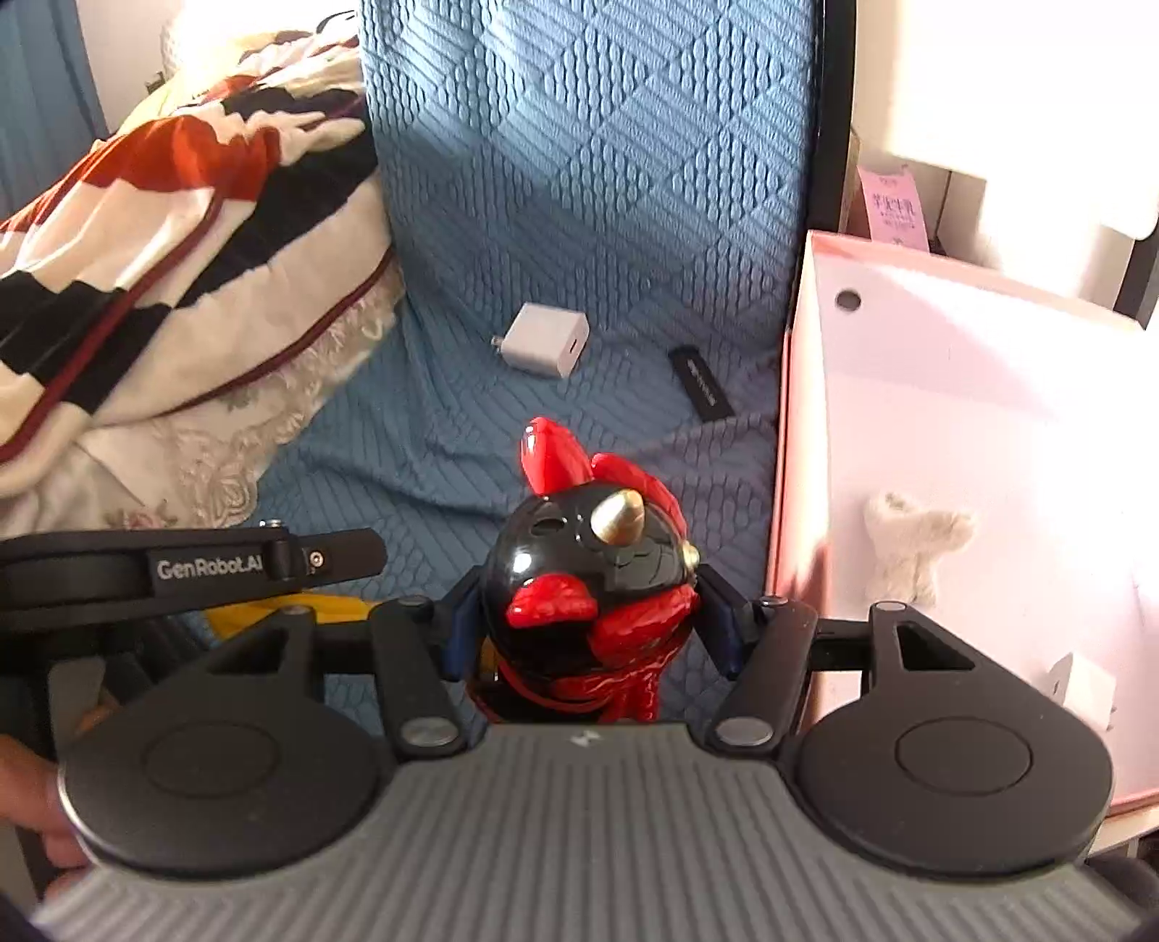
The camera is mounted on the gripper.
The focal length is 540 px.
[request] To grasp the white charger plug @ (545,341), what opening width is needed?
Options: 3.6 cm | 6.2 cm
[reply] 6.2 cm
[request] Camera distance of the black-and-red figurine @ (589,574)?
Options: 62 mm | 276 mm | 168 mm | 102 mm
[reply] 102 mm
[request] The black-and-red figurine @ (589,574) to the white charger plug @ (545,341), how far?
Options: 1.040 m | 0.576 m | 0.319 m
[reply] 0.319 m
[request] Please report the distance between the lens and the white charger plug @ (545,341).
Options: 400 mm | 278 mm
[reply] 400 mm
